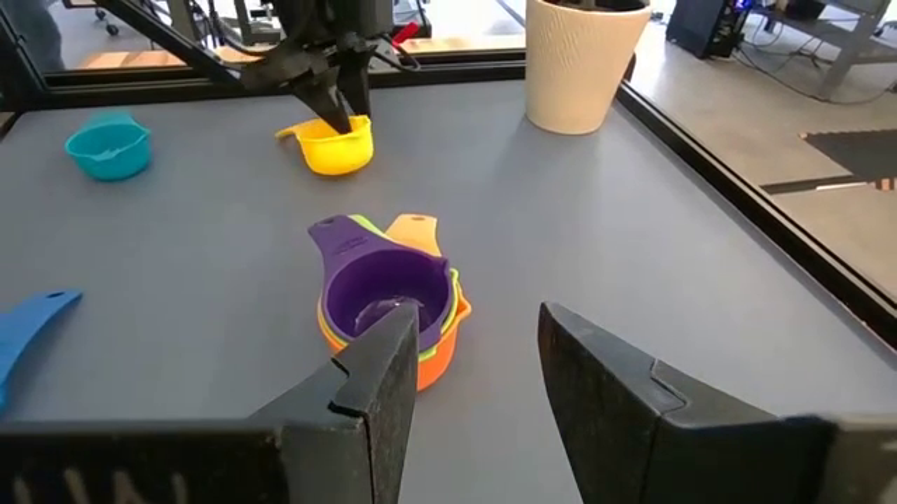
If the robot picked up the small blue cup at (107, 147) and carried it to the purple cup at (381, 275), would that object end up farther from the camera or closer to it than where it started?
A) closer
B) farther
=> A
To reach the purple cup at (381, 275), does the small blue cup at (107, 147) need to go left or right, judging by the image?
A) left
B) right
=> B
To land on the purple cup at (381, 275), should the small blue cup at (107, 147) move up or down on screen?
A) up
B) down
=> B
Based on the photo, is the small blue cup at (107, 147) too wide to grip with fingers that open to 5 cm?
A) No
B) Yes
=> B
